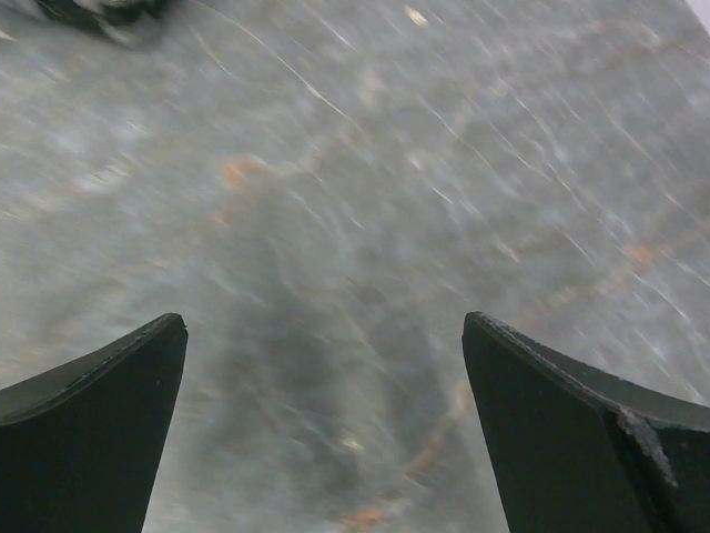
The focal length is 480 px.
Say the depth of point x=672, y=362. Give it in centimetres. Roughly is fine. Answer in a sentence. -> In this image, the depth of point x=672, y=362 is roughly 20 cm.
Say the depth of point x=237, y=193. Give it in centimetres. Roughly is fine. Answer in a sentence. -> In this image, the depth of point x=237, y=193 is roughly 21 cm.
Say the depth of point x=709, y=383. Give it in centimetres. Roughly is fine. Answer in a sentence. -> In this image, the depth of point x=709, y=383 is roughly 20 cm.
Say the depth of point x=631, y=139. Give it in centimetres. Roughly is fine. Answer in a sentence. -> In this image, the depth of point x=631, y=139 is roughly 24 cm.
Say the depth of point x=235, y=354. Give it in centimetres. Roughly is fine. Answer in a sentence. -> In this image, the depth of point x=235, y=354 is roughly 18 cm.
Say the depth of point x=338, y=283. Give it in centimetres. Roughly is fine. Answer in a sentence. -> In this image, the depth of point x=338, y=283 is roughly 20 cm.
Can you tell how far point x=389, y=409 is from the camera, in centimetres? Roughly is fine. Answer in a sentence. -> In camera coordinates, point x=389, y=409 has a depth of 19 cm.
